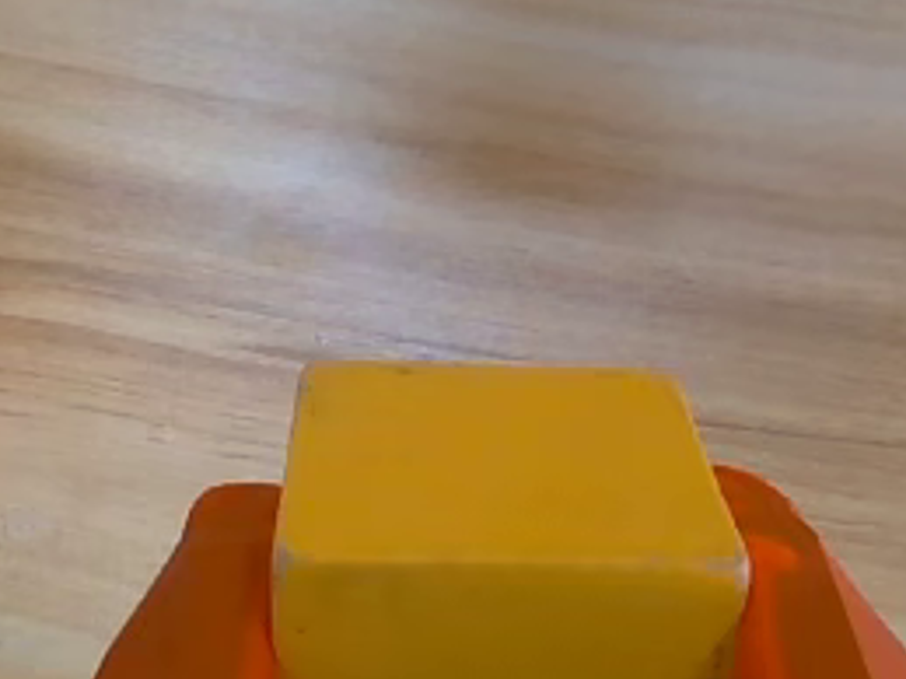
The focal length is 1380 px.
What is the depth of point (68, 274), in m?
0.24
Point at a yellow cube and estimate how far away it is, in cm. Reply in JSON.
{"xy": [508, 582], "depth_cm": 11.6}
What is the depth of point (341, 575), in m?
0.12
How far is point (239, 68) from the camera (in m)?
0.23
